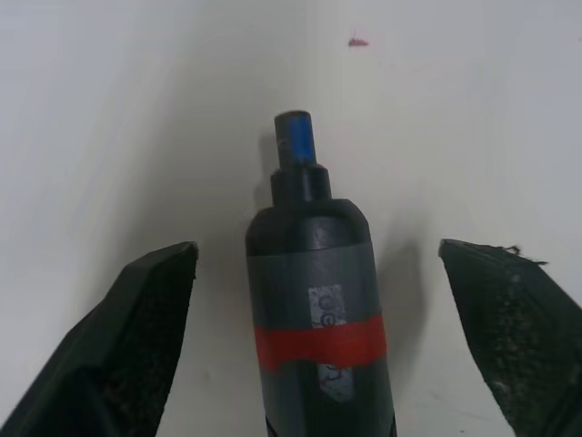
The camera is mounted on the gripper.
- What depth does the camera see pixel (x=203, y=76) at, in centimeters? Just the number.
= 11.3
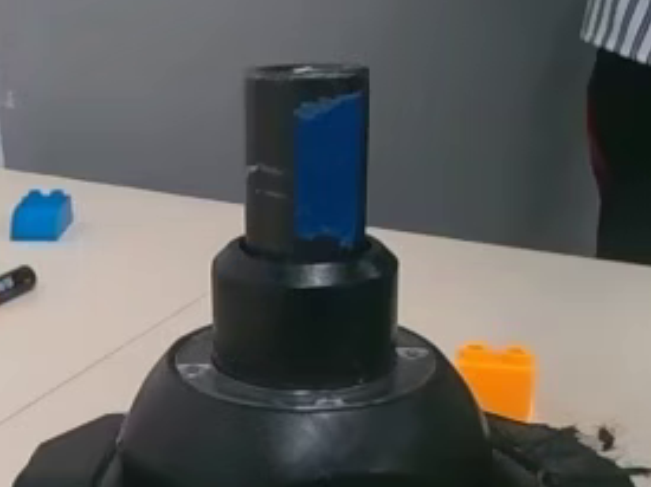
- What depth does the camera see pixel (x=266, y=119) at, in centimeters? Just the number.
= 7.6
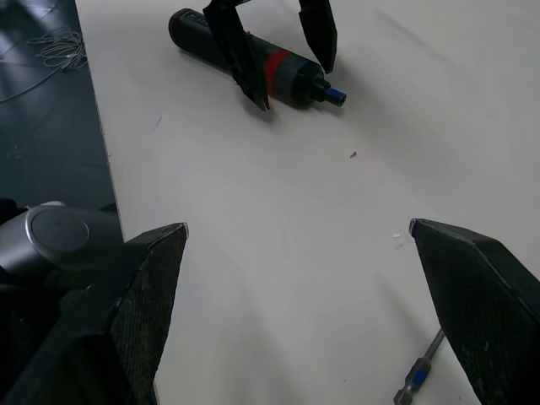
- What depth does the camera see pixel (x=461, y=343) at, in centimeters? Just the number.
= 7.5
